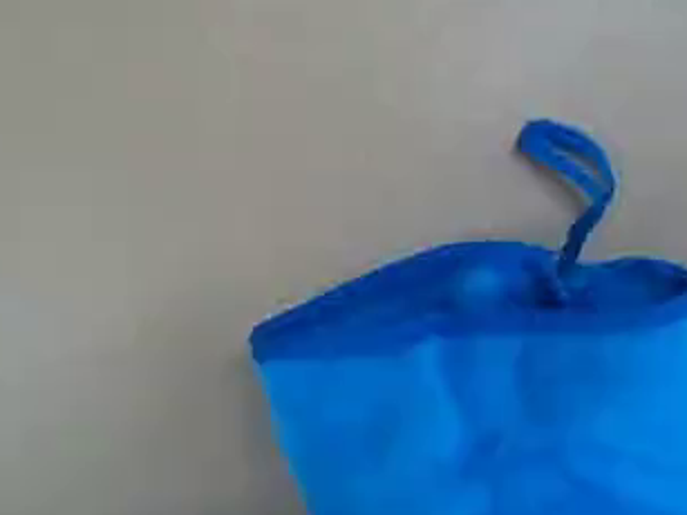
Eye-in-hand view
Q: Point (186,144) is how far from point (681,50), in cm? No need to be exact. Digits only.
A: 13
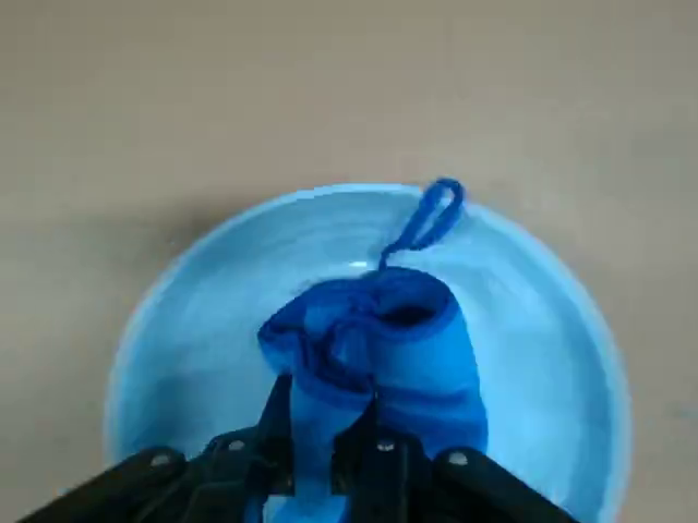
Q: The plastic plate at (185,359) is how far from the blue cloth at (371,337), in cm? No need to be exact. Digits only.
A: 8
